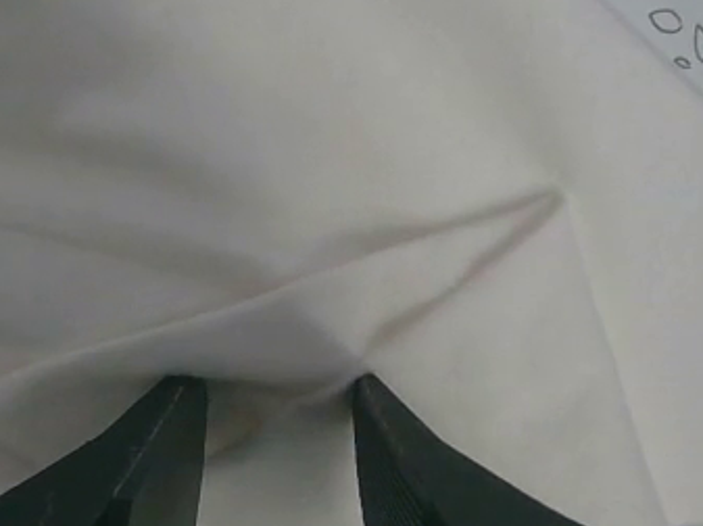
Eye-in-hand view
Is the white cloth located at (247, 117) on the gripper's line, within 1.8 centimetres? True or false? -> false
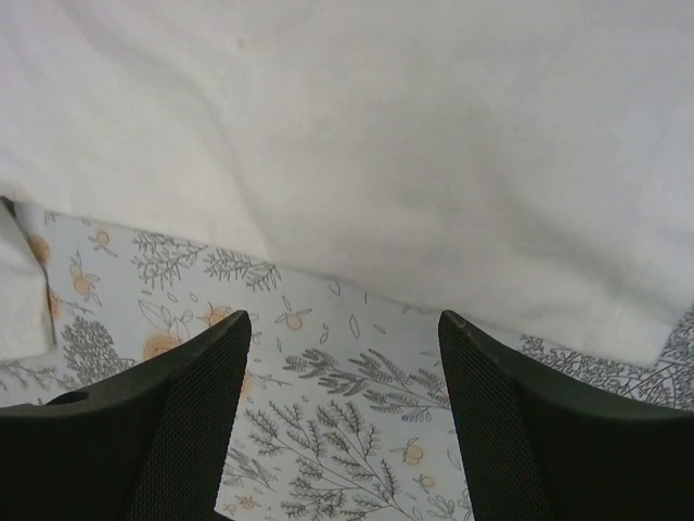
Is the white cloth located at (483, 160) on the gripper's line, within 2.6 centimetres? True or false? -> false
